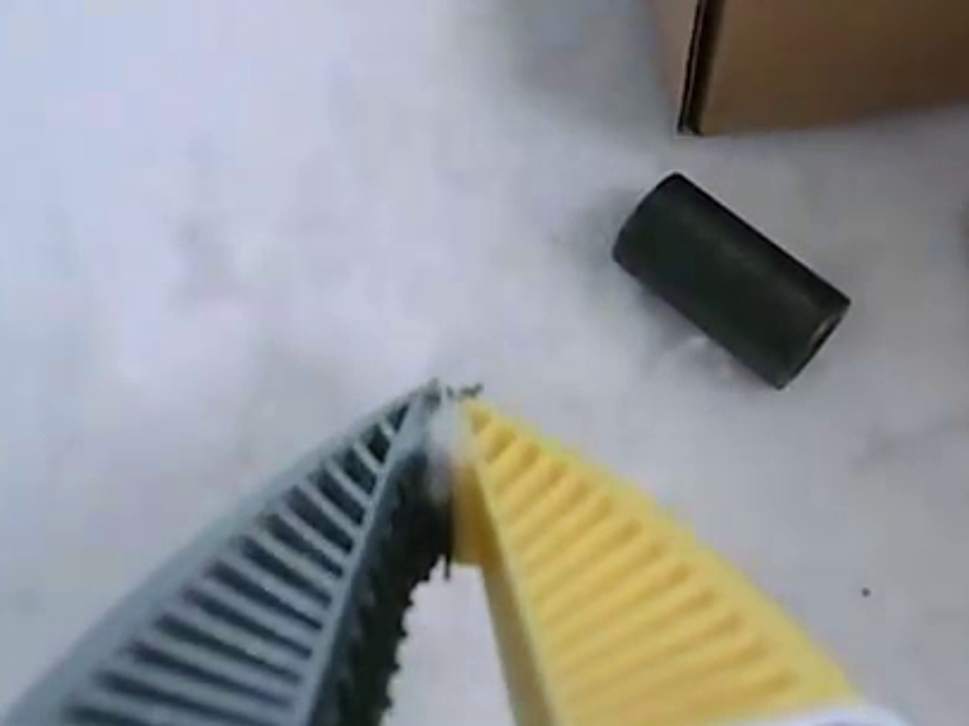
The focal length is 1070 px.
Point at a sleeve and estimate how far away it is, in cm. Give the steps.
Pixel: (729, 280)
Endpoints: (633, 210), (818, 349)
Span in pixels = sqrt((818 - 633)**2 + (349 - 210)**2) = 231 px
Physical span ~ 3.7 cm
Depth = focal length * physical span / span in pixels = 1070 * 3.7 / 231 = 17.1 cm
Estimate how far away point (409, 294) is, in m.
0.193
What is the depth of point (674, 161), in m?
0.200
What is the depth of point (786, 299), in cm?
16.9
